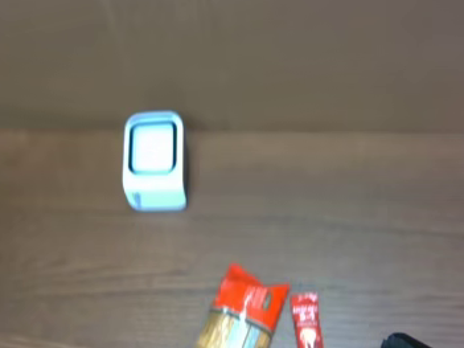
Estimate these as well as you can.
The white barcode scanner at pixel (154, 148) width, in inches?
3.5 inches.
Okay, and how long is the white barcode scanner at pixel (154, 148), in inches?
5.8 inches.
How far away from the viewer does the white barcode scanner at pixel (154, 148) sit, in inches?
24.6 inches.
